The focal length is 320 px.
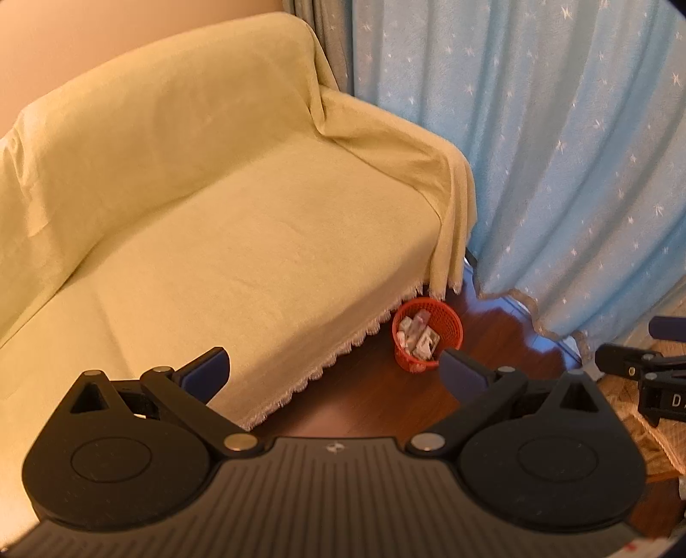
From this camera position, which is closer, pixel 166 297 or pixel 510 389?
pixel 510 389

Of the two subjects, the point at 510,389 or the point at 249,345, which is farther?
the point at 249,345

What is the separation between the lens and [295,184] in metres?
0.777

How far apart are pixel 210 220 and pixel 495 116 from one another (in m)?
0.710

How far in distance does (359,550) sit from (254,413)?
612 millimetres

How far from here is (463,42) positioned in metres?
0.524

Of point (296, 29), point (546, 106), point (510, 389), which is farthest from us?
point (296, 29)

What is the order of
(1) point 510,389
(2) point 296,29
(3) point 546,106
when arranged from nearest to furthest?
(1) point 510,389 → (3) point 546,106 → (2) point 296,29

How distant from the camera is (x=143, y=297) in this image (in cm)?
56.4

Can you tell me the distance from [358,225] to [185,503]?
0.691 metres

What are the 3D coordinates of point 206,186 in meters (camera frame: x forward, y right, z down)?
(0.760, -0.345, -0.235)

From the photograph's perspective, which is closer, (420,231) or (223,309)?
(223,309)

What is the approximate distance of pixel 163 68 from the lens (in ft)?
1.695

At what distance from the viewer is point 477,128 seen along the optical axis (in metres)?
0.678

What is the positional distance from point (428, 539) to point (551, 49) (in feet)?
2.395

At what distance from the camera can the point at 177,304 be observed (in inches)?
22.13

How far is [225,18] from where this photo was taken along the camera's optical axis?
0.623 m

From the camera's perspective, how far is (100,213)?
22.67 inches

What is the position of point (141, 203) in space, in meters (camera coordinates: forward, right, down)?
(0.653, -0.480, -0.177)

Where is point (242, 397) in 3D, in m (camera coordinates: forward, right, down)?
(0.523, -0.174, 0.213)

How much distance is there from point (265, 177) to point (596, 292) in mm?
884

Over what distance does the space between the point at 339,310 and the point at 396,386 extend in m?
0.381

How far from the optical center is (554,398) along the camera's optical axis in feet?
0.225
